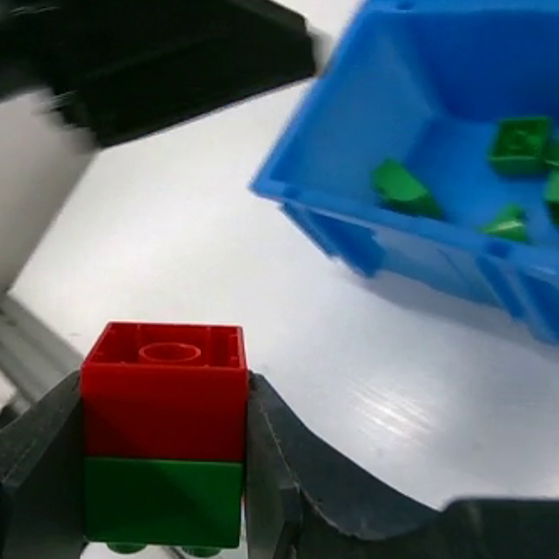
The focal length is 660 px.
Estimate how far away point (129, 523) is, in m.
0.13
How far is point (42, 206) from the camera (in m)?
0.83
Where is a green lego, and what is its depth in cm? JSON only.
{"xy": [141, 501], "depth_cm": 13.0}
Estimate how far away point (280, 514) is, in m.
0.08
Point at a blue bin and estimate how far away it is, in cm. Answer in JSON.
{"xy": [432, 64], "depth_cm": 44.0}
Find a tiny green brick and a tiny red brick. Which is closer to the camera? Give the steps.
Tiny green brick: at (521, 144), depth: about 42.4 cm
Tiny red brick: at (164, 387), depth: about 12.7 cm
Depths: 12.7 < 42.4
Closer: tiny red brick
